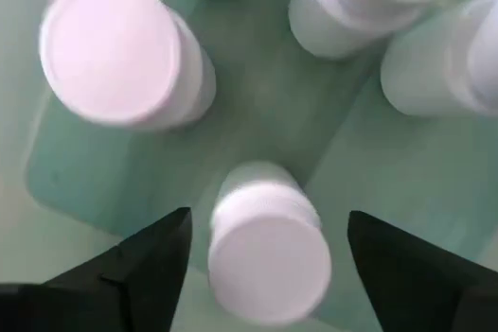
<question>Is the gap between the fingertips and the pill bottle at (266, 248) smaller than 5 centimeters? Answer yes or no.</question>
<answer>Yes</answer>
